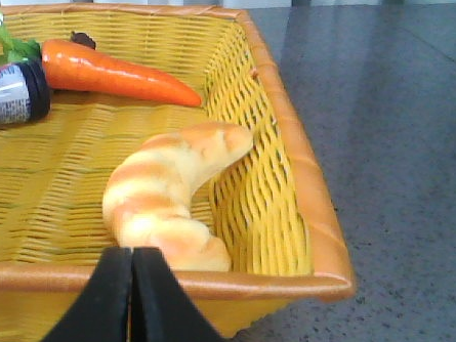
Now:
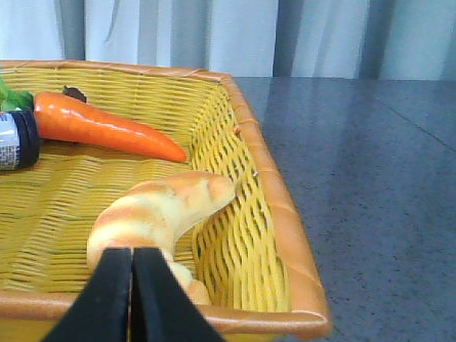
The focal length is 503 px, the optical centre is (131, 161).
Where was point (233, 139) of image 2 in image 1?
[250, 83]
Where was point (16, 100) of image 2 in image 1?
[23, 50]
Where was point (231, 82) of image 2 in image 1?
[247, 19]
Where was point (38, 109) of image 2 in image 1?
[46, 58]
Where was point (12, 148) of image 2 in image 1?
[22, 102]
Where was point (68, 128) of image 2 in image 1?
[77, 77]
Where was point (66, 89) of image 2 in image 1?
[73, 35]
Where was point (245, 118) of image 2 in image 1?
[263, 60]
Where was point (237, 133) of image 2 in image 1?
[254, 77]
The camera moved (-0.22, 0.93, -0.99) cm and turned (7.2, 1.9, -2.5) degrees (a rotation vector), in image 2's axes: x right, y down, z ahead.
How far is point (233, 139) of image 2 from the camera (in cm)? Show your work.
Match in image 1: (250, 83)
Lens distortion: small
Without the rotation = (250, 83) rotated by (-7.2, -1.9, 2.5) degrees = (233, 152)
Parallax in y = 152 - 139 = 13 px
Pixels from centre = 152 - 161 = -9 px
Depth = (focal length · move down - pixels from centre · move ahead) / parallax = (503 · 0.93 - (-9) · (-0.99)) / 13 = (467.79 - 8.91) / 13 = 458.88 / 13 = 35.3 cm
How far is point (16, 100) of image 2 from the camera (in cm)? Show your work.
Match in image 1: (23, 50)
Lens distortion: small
Without the rotation = (23, 50) rotated by (-7.2, -1.9, 2.5) degrees = (11, 109)
Parallax in y = 109 - 100 = 9 px, too small to triangulate
Depth by eye ≈ 43.8 cm
